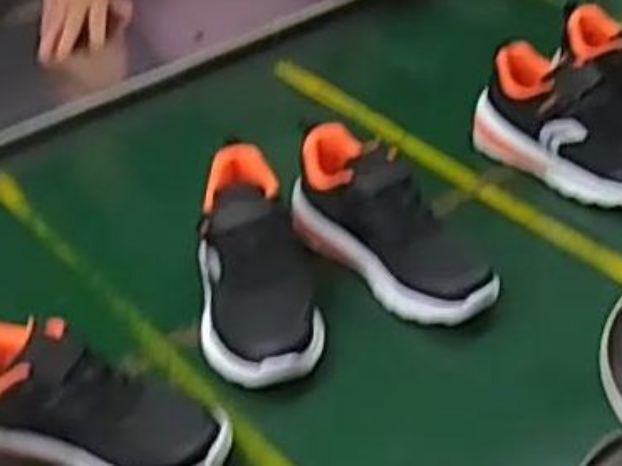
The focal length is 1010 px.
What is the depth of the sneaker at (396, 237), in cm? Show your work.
Edges: (305, 129), (464, 323)
Actual span parallel to the image plane ≈ 21.4 cm
Span in the image = √((464 − 305)² + (323 − 129)²) = 251 px
Distance = focal length × actual span ÷ span in the image = 1010 × 21.4 ÷ 251 = 86.1 cm
